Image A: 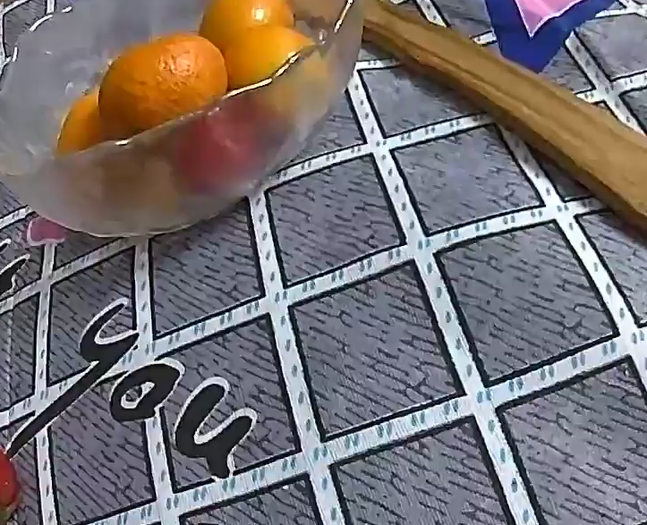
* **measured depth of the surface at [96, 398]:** 5.6 inches
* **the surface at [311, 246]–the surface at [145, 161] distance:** 2.0 inches
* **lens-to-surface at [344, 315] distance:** 5.4 inches
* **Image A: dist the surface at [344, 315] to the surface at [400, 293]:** 0.6 inches
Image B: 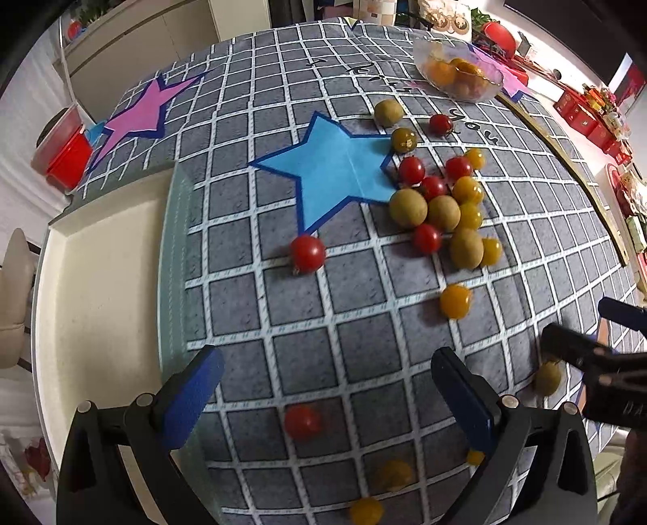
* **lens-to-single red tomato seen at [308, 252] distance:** 5.6 inches
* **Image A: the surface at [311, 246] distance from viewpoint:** 5.9 inches
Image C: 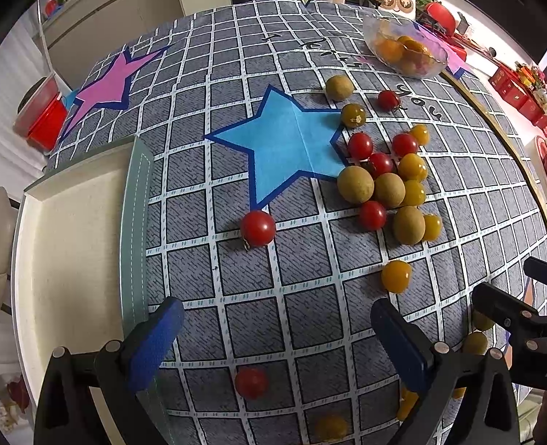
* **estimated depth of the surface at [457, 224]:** 5.8 inches
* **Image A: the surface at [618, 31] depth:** 6.8 inches
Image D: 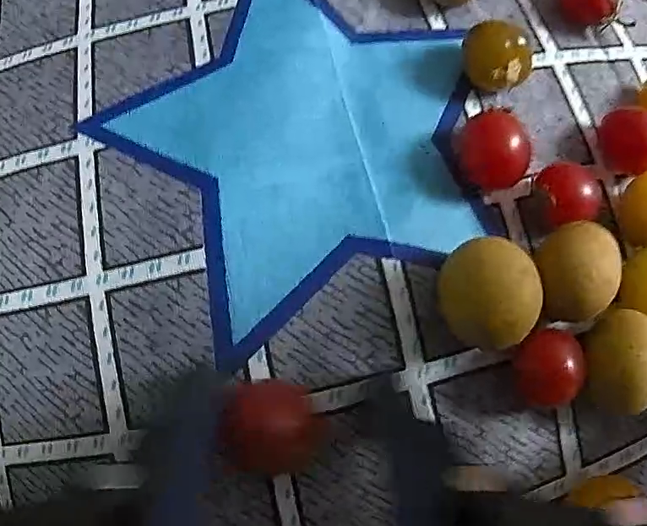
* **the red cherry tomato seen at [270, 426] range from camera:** 4.2 inches
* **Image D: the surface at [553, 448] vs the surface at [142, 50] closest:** the surface at [553, 448]
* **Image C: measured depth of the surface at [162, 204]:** 6.4 inches
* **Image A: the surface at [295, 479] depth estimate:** 4.6 inches
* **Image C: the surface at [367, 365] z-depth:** 4.8 inches
